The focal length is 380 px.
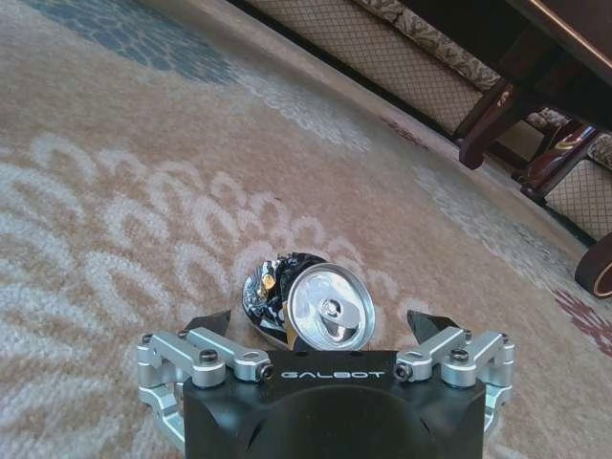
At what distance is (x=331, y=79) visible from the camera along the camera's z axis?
1280mm

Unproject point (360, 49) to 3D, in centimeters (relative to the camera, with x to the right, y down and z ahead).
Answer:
(25.6, -78.7, 159.2)

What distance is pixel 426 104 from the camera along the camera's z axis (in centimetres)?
171.8

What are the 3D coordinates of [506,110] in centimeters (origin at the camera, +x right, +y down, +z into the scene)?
(70.6, -42.2, 127.7)

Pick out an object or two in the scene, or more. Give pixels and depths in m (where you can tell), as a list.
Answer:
- crushed dark can [308, 304]
- patterned floor [116, 191]: 0.256 m

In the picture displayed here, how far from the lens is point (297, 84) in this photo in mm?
899

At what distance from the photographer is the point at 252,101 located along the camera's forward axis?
1.940 feet

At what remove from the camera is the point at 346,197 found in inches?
18.83

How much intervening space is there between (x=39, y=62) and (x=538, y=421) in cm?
53.5

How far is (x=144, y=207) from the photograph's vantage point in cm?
26.0

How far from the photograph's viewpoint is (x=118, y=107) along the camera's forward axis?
0.35 metres

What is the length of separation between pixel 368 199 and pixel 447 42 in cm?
137.8

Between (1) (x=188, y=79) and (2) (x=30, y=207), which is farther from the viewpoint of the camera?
(1) (x=188, y=79)

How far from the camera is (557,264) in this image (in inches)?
33.39

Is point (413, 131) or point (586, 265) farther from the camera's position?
point (413, 131)

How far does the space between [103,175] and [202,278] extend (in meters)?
0.11

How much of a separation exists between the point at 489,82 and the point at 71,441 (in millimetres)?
1910

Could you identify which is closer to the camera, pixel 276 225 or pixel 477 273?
pixel 276 225
